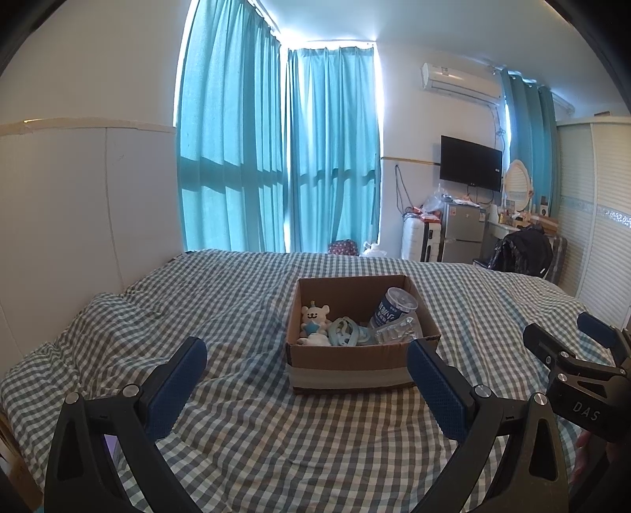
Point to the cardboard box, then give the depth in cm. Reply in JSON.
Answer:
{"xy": [347, 373], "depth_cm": 31.2}

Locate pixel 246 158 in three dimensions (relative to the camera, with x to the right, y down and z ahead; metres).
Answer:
(-0.382, -0.718, 1.403)

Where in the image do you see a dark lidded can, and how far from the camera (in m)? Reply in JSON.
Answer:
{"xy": [396, 306], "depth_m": 0.367}

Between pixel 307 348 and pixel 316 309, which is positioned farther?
pixel 316 309

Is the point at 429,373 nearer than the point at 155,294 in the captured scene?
Yes

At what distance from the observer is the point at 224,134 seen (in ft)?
3.69

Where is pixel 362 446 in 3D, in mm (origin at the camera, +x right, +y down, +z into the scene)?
(72, 226, 247)

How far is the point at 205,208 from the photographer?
111.7 centimetres

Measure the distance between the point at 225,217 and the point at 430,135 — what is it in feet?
6.50

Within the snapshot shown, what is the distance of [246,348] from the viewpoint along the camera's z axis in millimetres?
413

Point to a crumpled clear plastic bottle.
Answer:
(398, 332)

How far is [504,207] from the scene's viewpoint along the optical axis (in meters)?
1.73

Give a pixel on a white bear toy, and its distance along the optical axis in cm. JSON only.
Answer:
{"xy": [314, 316], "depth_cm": 43.6}

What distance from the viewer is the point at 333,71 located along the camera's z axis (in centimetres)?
184.5

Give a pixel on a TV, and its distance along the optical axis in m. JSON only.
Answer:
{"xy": [471, 164], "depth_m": 1.756}

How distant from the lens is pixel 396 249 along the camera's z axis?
2277mm

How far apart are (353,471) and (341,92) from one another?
2.66m

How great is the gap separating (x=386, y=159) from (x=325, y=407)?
88.15 inches

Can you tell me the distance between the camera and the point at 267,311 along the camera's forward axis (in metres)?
0.50

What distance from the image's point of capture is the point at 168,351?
41.6 cm

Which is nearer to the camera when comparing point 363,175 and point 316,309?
point 316,309

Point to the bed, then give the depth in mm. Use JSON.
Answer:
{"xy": [245, 426], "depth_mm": 269}

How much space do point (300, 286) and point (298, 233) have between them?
6.731 feet
